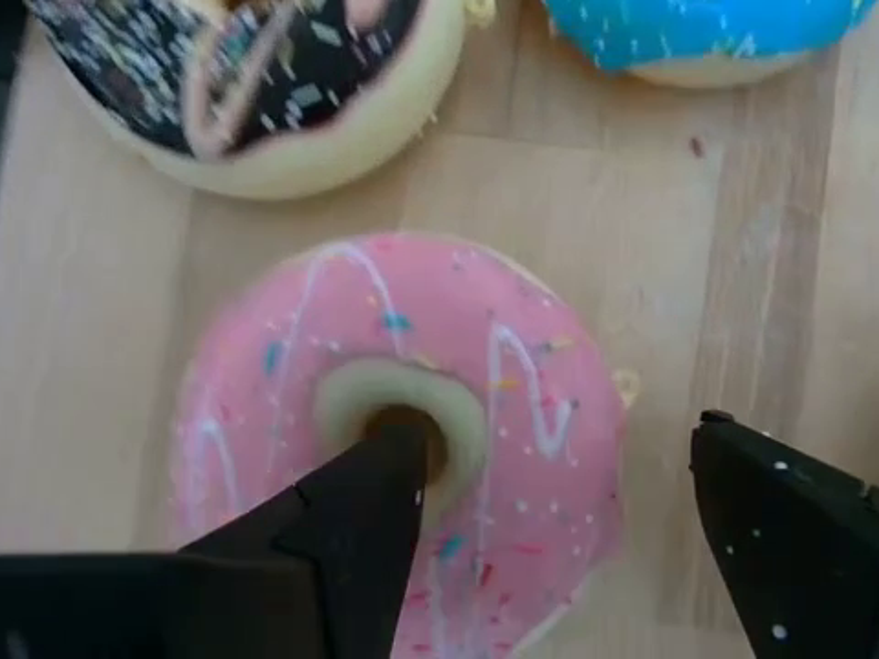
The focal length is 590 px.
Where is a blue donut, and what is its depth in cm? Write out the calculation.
Pixel: (630, 33)
Endpoints: (566, 35), (843, 35)
Size in the image = 843 - 566 = 277 px
Physical size ≈ 5.3 cm
Depth = focal length * physical size / size in the image = 590 * 5.3 / 277 = 11.3 cm
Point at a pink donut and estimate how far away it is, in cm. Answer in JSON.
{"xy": [411, 302], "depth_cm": 10.0}
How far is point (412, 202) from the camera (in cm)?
12.8
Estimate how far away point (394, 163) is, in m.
0.129
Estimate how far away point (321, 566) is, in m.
0.060
